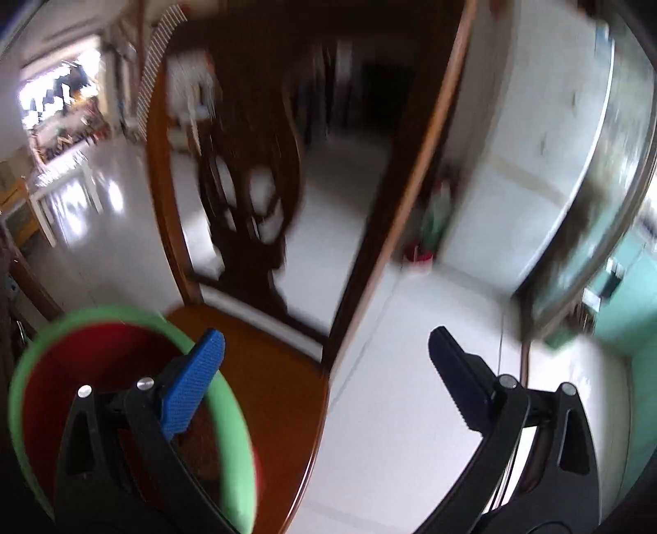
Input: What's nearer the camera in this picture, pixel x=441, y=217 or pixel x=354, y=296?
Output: Going with pixel x=354, y=296.
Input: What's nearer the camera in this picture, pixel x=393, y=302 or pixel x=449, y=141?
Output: Going with pixel x=393, y=302.
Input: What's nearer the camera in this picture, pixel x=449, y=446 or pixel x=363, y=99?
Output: Going with pixel x=449, y=446.
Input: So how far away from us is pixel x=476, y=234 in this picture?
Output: Roughly 102.4 cm from the viewpoint.
